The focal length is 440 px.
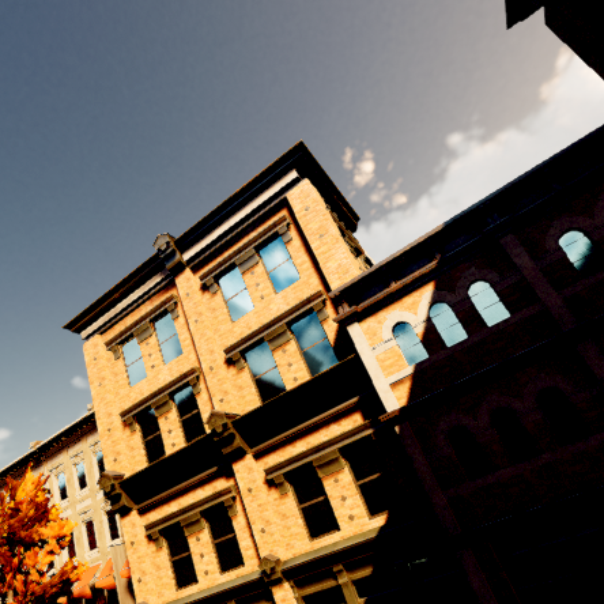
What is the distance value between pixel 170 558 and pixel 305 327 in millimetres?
8577

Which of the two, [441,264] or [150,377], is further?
[150,377]

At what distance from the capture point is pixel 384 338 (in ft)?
36.7

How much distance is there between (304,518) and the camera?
452 inches

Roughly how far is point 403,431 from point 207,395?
6.56 meters

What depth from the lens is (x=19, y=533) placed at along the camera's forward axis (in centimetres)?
1313

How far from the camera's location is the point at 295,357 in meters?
12.9

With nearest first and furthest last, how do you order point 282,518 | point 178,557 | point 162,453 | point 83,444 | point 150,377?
point 282,518
point 178,557
point 162,453
point 150,377
point 83,444

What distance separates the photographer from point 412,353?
1096 cm

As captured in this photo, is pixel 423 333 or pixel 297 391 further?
pixel 297 391

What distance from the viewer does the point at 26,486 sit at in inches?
601

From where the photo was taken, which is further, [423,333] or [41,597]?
[41,597]

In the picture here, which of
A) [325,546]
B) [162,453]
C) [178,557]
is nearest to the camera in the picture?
[325,546]

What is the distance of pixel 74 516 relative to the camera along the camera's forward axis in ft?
66.3

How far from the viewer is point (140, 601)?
12526mm

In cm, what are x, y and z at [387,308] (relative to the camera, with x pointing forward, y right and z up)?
(1141, 213, -20)

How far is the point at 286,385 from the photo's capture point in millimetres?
12779

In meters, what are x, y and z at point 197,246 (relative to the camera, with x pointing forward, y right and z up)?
(15.50, -3.75, 1.93)

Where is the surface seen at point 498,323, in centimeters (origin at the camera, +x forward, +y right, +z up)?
(1010, 431, -51)

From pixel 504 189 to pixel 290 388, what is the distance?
7316mm

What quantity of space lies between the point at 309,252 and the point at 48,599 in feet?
48.5

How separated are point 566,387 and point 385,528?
197 inches

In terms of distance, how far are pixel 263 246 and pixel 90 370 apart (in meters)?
8.50
